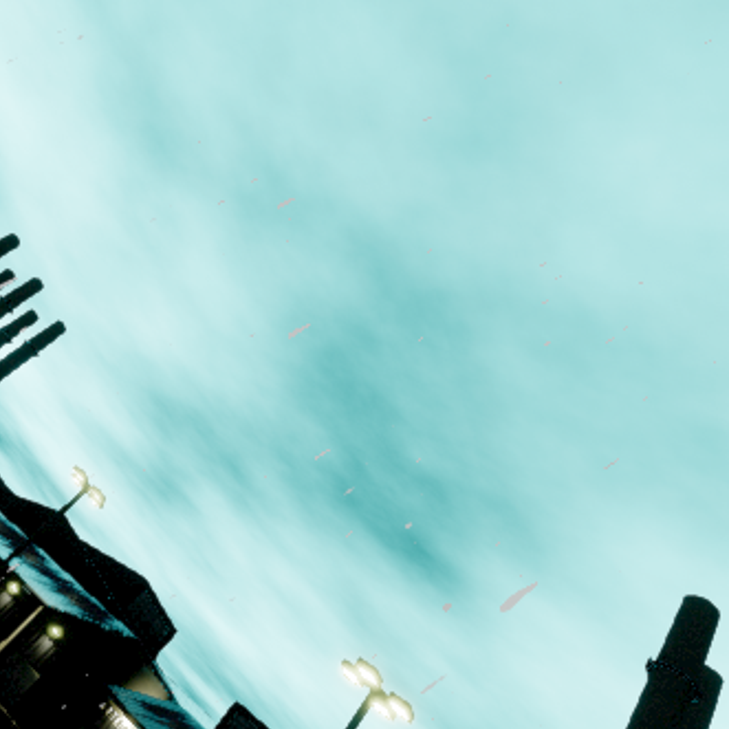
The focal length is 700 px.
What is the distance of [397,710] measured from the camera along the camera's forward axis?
913 inches

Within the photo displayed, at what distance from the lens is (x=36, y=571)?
37.3m

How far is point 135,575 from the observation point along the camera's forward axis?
4129 centimetres

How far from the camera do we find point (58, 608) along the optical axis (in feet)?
109

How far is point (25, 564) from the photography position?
37.1 m

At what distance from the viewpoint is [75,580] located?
4127cm
